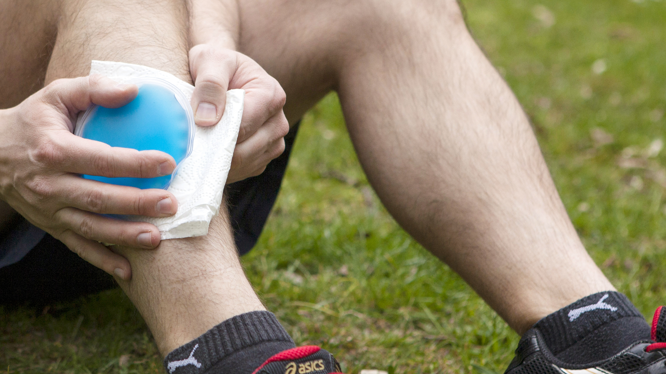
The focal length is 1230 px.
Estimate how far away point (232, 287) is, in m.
0.930
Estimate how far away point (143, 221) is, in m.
0.910
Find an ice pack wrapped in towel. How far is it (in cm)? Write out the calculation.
Pixel: (200, 156)
Opposite edges: (147, 67), (207, 231)
Apparent size = √((207 - 147)² + (231 - 67)²) = 175 px
Physical size ≈ 13.1 cm
Depth = focal length × physical size / apparent size = 1230 × 13.1 / 175 = 92.1 cm
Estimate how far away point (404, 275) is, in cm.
145.8
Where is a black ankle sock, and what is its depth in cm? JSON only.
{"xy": [223, 365], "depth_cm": 90.3}
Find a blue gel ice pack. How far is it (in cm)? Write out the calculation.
Pixel: (143, 130)
Opposite edges: (82, 137), (190, 121)
Apparent size = √((190 - 82)² + (137 - 121)²) = 109 px
Physical size ≈ 8.1 cm
Depth = focal length × physical size / apparent size = 1230 × 8.1 / 109 = 91.4 cm
